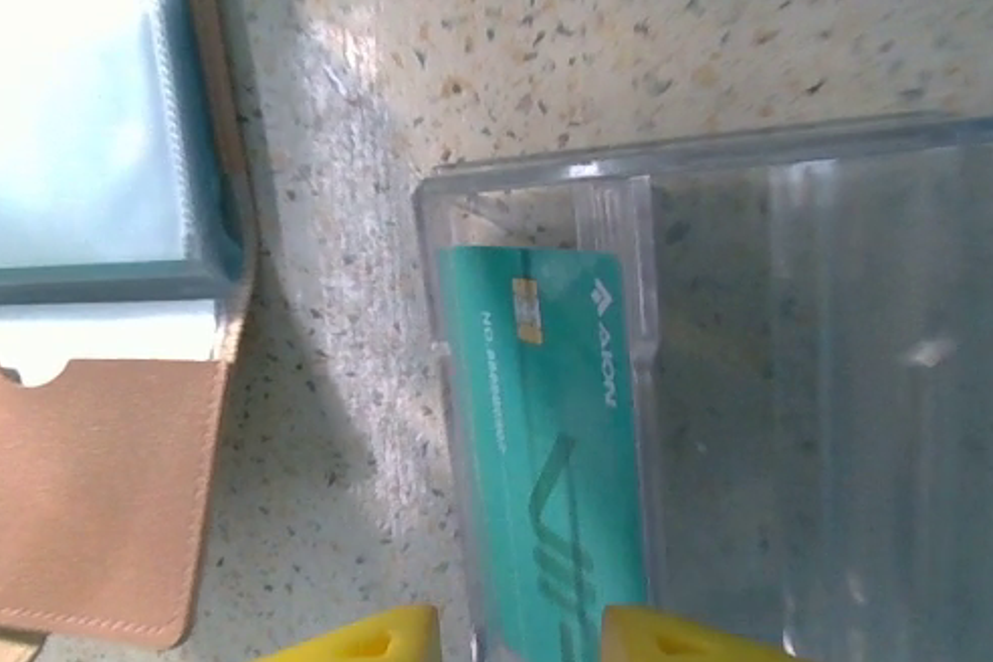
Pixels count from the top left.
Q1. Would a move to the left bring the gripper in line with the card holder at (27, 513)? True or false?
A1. True.

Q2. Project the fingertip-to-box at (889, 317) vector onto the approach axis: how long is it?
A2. Roughly 6.1 cm.

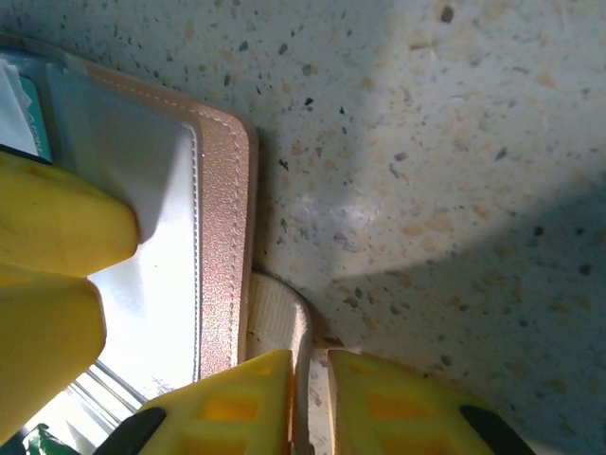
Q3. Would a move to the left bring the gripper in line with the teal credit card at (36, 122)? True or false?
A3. True.

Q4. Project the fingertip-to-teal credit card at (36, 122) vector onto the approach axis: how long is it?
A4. Roughly 6.1 cm.

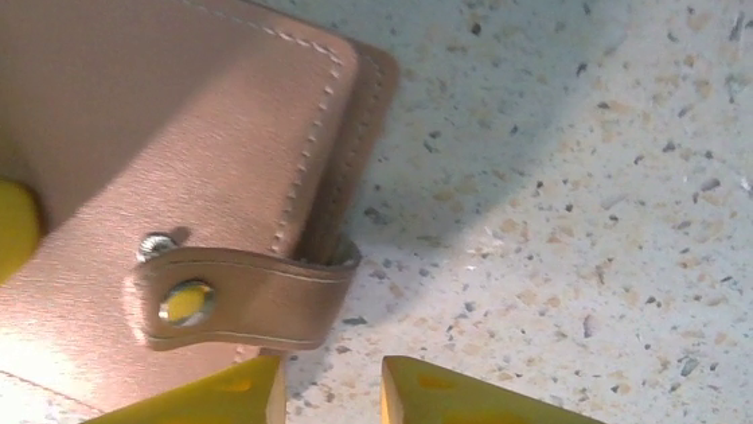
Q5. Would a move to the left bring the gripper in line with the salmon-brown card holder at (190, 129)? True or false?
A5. True.

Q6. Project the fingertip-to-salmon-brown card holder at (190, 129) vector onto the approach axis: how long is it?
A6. Roughly 2.1 cm.

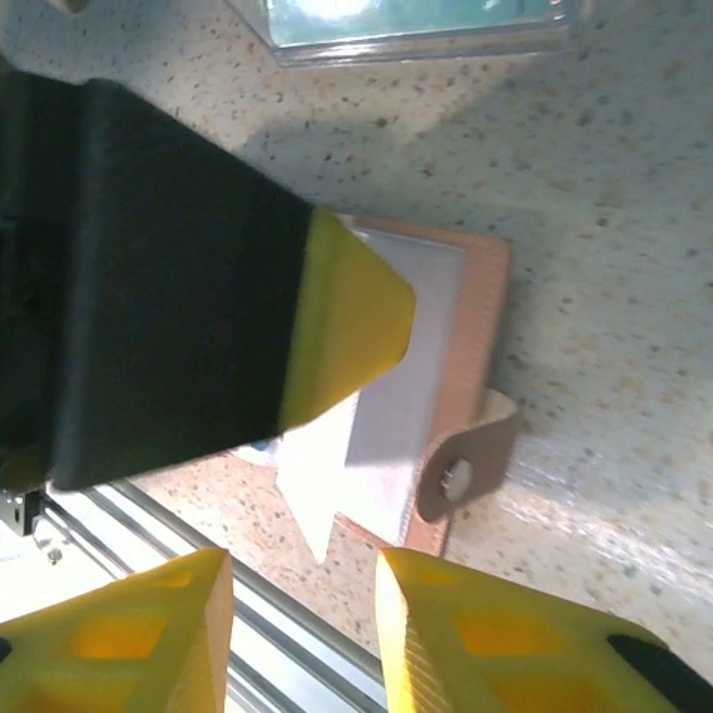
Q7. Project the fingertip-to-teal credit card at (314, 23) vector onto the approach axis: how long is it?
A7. Roughly 16.0 cm.

